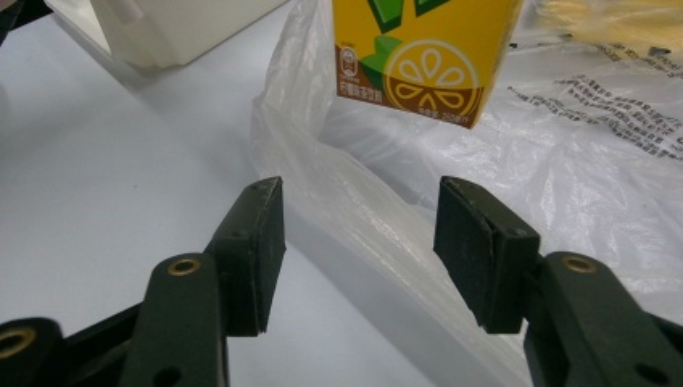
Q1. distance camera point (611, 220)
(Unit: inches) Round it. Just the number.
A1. 7

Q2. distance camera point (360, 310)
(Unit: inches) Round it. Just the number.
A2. 7

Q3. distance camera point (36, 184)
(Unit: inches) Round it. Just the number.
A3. 11

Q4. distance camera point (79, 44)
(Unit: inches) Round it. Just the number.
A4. 16

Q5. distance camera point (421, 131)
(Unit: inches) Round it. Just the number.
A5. 9

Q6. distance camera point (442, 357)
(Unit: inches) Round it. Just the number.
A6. 6

